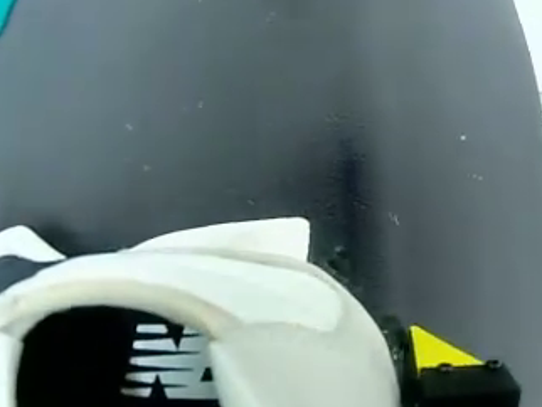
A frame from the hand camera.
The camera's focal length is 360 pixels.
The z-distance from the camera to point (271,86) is 188 mm.
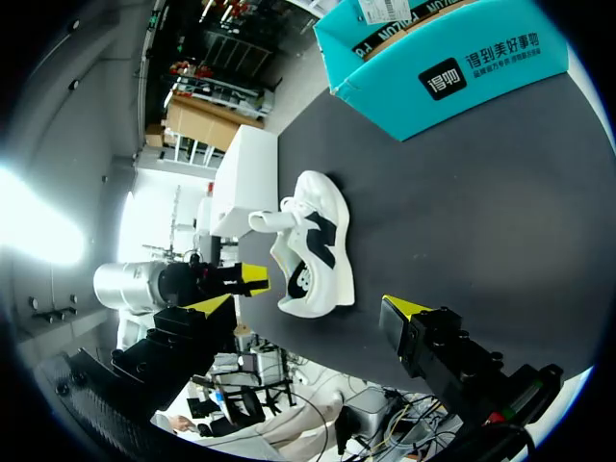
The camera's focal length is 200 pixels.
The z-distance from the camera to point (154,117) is 3301 mm.
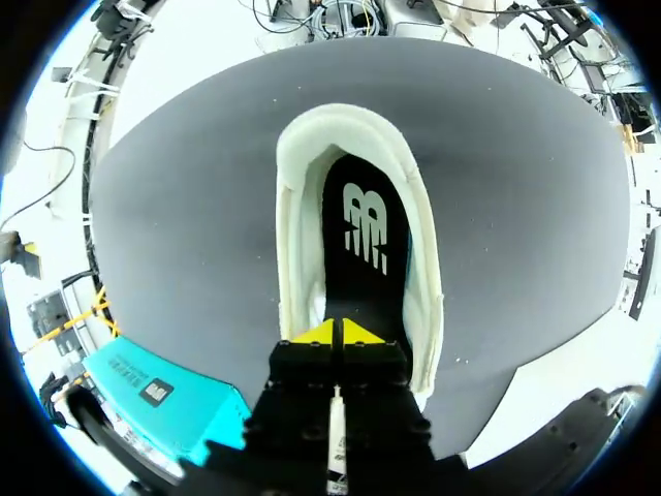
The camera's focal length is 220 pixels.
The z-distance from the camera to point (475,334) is 185 mm.
